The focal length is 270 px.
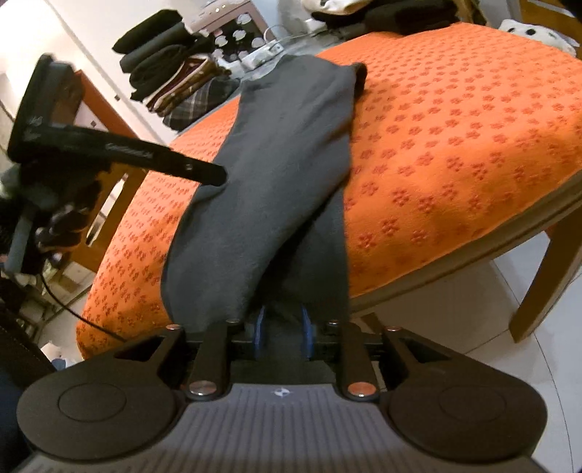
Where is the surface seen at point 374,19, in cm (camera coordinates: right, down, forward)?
(20.1, -49.7, 41.7)

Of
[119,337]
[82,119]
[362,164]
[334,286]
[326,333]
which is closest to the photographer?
[326,333]

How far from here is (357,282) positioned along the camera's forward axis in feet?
0.57

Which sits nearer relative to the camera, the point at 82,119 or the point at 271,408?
the point at 271,408

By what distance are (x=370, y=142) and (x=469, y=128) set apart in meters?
0.08

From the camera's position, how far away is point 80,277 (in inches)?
105.08

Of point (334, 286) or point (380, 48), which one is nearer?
point (334, 286)

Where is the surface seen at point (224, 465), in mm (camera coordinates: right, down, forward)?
(-10, 38, 34)

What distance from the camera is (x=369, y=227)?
0.538ft

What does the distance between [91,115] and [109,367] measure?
410.9 cm

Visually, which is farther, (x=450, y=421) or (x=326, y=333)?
(x=326, y=333)

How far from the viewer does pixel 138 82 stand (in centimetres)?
57.6

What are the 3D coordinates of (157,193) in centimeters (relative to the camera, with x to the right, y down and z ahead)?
(-21.2, -8.5, 41.3)

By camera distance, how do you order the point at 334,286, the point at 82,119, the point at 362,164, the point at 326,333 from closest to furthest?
1. the point at 326,333
2. the point at 334,286
3. the point at 362,164
4. the point at 82,119

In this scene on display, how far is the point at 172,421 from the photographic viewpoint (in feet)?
0.14

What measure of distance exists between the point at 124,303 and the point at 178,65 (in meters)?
0.64

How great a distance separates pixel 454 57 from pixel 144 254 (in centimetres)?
46.7

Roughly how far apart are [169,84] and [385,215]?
0.71 meters

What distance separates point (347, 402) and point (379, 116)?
23.9 centimetres

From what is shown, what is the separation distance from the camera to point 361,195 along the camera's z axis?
17.3 cm

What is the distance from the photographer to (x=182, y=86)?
60.9 centimetres

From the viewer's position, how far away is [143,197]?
0.45 m

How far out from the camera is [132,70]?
0.55m
